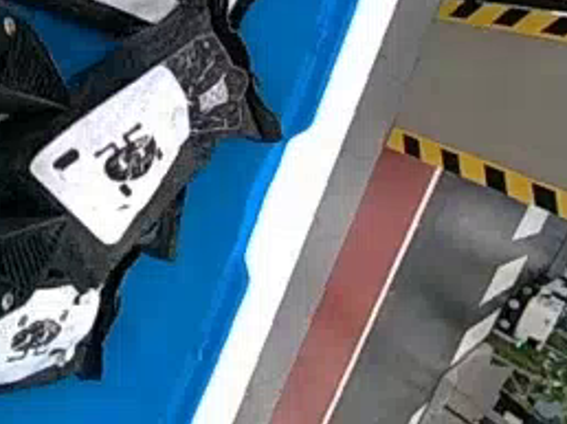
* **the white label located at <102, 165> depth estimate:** 20 centimeters
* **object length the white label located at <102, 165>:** 7 centimeters
